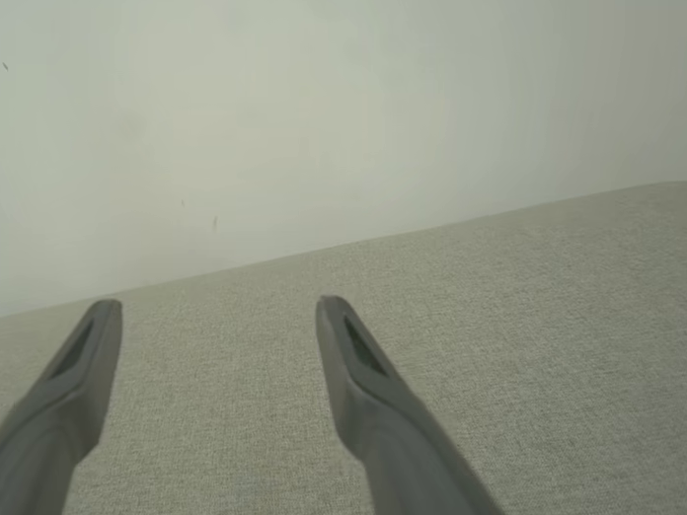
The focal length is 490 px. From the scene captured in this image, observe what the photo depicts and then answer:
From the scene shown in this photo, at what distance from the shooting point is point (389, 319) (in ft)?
1.094

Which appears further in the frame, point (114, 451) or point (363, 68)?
point (363, 68)

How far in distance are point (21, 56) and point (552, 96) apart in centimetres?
61.2

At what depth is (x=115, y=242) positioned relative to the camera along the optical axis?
2.003ft

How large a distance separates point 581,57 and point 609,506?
52.7 centimetres

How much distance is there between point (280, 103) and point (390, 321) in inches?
13.65

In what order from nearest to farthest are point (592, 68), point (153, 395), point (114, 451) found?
point (114, 451) → point (153, 395) → point (592, 68)

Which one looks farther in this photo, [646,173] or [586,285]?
[646,173]

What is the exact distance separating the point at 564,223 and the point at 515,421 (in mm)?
241

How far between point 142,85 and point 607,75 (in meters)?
0.522

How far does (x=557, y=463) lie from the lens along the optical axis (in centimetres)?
22.3

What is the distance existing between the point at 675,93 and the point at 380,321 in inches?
19.76

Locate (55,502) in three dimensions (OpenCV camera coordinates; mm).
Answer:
(-45, 39, 65)

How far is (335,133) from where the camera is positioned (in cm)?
59.7

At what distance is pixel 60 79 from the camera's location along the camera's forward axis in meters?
0.531

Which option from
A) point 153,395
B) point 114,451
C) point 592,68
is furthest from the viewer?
point 592,68

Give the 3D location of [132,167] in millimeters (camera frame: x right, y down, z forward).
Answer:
(-263, -117, 579)

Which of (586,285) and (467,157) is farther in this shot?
(467,157)

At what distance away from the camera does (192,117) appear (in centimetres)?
56.7

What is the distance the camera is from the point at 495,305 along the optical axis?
1.095ft

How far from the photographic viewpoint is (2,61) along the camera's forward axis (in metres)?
0.514

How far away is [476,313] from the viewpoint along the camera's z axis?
12.90 inches

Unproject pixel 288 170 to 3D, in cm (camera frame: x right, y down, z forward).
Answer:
(-6.8, -10.8, 60.5)
